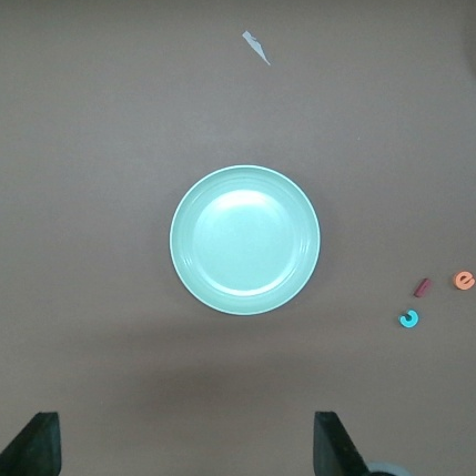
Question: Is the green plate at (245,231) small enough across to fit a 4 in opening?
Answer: no

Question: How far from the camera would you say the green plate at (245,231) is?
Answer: 584 mm

